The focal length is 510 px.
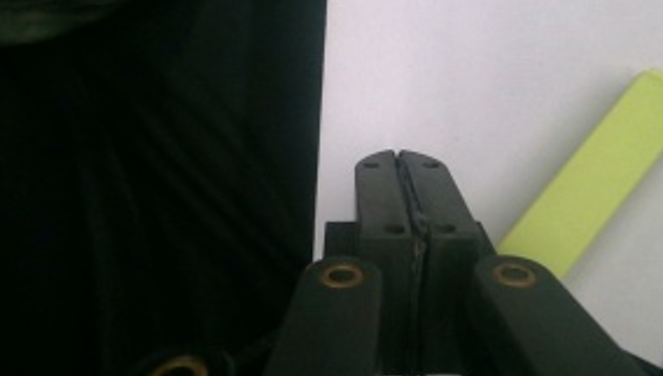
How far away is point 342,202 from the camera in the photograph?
0.107 m

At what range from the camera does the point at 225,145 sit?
230mm

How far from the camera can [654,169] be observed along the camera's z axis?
10.9 cm

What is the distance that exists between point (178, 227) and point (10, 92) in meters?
0.083

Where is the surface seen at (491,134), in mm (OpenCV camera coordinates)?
(37, -12, 116)

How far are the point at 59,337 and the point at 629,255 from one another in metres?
0.163

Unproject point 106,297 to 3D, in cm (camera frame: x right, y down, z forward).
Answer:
(-7.7, 3.7, 17.9)

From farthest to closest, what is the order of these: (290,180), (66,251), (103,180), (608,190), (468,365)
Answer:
1. (290,180)
2. (103,180)
3. (66,251)
4. (608,190)
5. (468,365)

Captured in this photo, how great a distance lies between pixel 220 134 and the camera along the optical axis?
0.231 metres

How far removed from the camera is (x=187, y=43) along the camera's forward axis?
0.797 feet

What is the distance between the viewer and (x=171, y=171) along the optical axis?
222 mm

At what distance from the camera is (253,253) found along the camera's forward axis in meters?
0.222

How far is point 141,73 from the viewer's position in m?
0.235

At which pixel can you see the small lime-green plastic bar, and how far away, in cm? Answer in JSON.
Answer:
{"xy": [605, 171], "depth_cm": 10.4}

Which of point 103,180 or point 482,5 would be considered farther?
point 103,180

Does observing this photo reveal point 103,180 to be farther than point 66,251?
Yes

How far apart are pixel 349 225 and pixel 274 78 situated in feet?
0.553

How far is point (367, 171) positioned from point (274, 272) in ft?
0.456
